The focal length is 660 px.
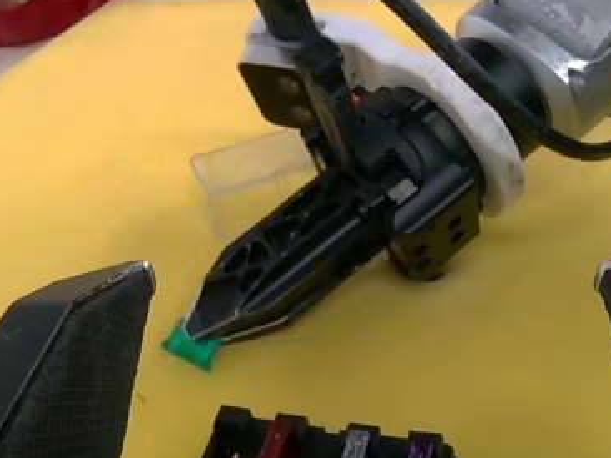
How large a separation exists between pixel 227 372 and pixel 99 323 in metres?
0.142

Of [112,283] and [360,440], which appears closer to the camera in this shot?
[112,283]

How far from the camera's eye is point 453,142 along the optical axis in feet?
0.696

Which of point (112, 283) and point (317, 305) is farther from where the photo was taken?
point (317, 305)

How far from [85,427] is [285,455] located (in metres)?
0.087

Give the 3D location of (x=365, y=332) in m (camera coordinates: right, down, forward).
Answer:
(0.020, 0.036, 0.226)

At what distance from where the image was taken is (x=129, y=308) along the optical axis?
0.094m

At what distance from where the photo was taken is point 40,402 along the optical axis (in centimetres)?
6.6

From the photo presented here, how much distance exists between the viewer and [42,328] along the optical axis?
0.238ft

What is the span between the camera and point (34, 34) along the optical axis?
58.0 centimetres

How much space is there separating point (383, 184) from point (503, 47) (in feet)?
0.221

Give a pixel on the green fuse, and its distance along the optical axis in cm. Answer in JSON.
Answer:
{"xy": [187, 343], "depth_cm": 22.2}

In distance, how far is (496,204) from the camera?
0.225 metres

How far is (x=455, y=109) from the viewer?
0.211 m

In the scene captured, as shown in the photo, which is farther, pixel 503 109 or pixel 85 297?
pixel 503 109

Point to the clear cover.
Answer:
(255,177)

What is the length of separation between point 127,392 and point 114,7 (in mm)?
577

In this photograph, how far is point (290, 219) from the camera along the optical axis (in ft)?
0.711

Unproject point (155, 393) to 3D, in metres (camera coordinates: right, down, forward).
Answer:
(-0.049, 0.054, 0.215)
